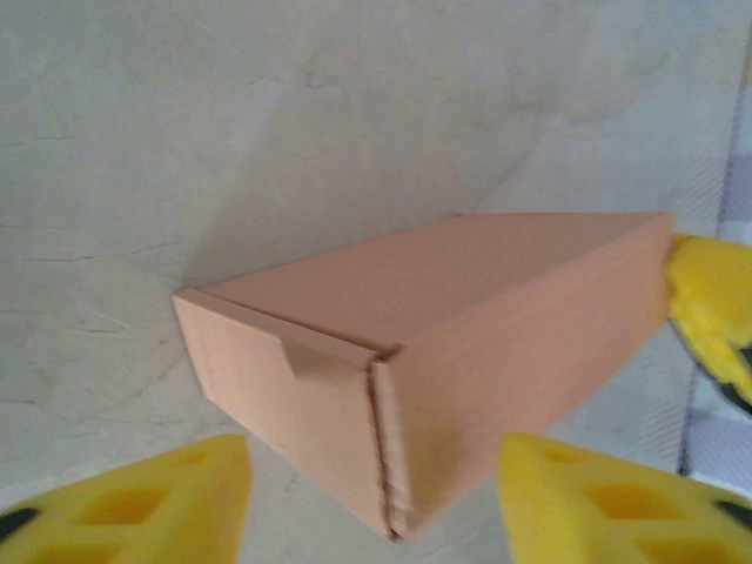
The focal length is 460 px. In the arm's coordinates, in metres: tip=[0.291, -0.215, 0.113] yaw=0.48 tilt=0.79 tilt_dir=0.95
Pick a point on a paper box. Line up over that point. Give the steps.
Paper box: pixel (382, 358)
Spot straight below the gripper: (373, 458)
Offset right in the picture ≈ -0.001 m
Offset up in the picture ≈ 0.022 m
Picture right, in the arm's axes = (cos(yaw), sin(yaw)) = (cos(0.48), sin(0.48)) = (0.887, 0.462)
Picture up, in the arm's axes = (-sin(yaw), cos(yaw)) = (-0.462, 0.887)
Move = offset right × picture right + offset up × picture up = -0.001 × (0.887, 0.462) + 0.022 × (-0.462, 0.887) = (-0.011, 0.019) m
New position = tip + move = (0.291, -0.215) + (-0.011, 0.019) = (0.280, -0.196) m
Distance to move = √((-0.011)² + 0.019²) = 0.022 m
Lined up to begin with (within 0.02 m)? 0.022 ≥ 0.02, so no
